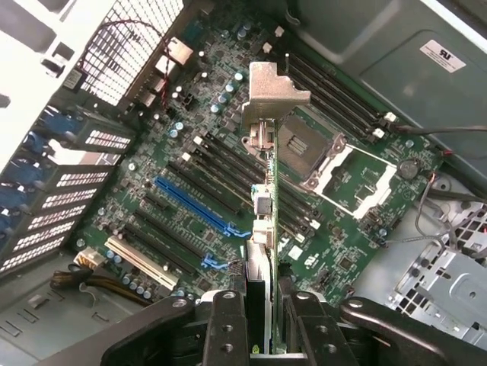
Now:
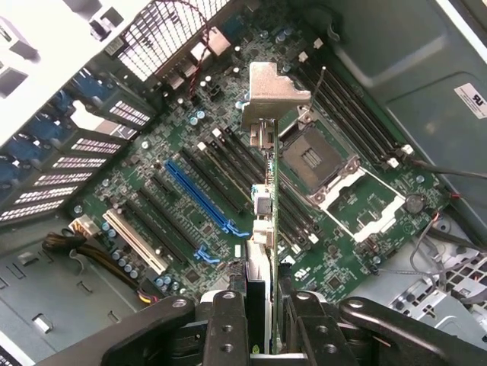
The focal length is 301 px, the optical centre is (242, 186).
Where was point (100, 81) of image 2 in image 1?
[69, 116]
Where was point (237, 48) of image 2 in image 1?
[201, 53]
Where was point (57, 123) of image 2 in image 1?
[36, 165]
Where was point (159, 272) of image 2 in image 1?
[171, 288]
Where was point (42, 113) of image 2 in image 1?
[19, 159]
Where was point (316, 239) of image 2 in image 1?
[317, 225]
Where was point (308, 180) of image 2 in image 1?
[298, 167]
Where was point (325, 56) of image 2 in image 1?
[290, 43]
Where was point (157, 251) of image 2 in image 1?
[165, 267]
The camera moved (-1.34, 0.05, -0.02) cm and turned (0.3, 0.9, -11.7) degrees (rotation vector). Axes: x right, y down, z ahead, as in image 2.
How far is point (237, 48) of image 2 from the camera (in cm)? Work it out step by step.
Match in image 1: (201, 53)
Lens distortion: small
Without the rotation = (201, 53) rotated by (-0.3, -0.9, 11.7) degrees = (224, 49)
Shift in x = 224 - 237 = -13 px
Pixels from centre = 224 - 242 = -18 px
Depth = (focal length * move right - pixels from centre * move ahead) / shift = (301 * (-1.34) - (-18) * (-0.02)) / (-13) = (-403.34 - 0.36) / (-13) = -403.7 / (-13) = 31.1 cm
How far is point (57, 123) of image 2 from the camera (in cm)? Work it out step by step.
Match in image 1: (36, 165)
Lens distortion: small
Without the rotation = (36, 165) rotated by (-0.3, -0.9, 11.7) degrees = (38, 124)
Shift in x = 38 - 57 = -19 px
Pixels from centre = 38 - 242 = -204 px
Depth = (focal length * move right - pixels from centre * move ahead) / shift = (301 * (-1.34) - (-204) * (-0.02)) / (-19) = (-403.34 - 4.08) / (-19) = -407.42 / (-19) = 21.4 cm
